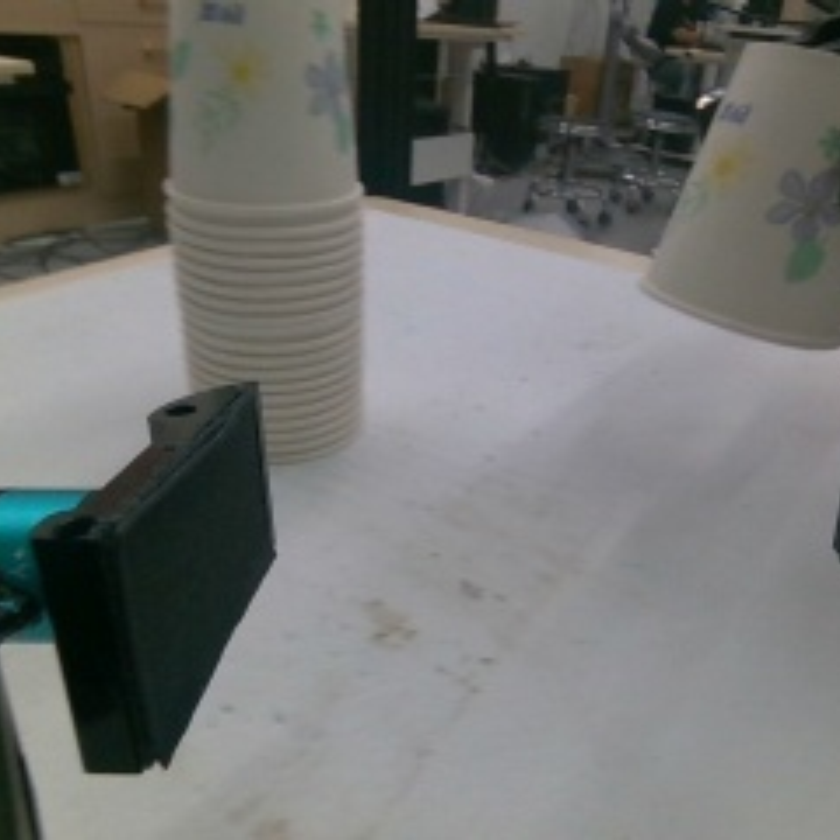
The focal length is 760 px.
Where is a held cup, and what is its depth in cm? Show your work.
Position in the image: (778, 194)
Opposite edges: (738, 332), (831, 53)
Span in pixels = √((831 - 738)² + (332 - 53)²) = 294 px
Real span ≈ 8.1 cm
Distance = focal length × real span / span in pixels = 760 × 8.1 / 294 = 20.9 cm
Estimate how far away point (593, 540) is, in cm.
27.8
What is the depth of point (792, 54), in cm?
21.7
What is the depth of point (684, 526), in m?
0.290
